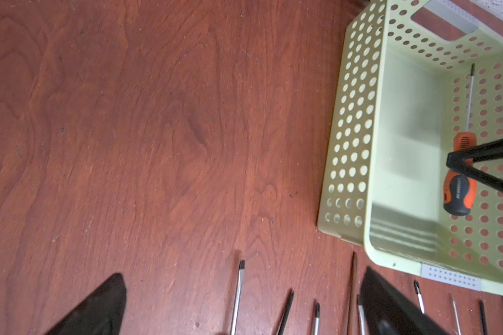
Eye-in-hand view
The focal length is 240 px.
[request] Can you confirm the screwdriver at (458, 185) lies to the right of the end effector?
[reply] Yes.
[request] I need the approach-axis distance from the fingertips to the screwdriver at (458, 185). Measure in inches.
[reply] 6 inches or so.
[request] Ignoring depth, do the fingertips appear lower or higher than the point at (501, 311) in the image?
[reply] In the image, the fingertips appear higher than the point at (501, 311).
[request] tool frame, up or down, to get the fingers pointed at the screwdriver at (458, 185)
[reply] Move down.
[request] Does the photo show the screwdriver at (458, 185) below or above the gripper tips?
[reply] The screwdriver at (458, 185) appears above the gripper tips in the photo.
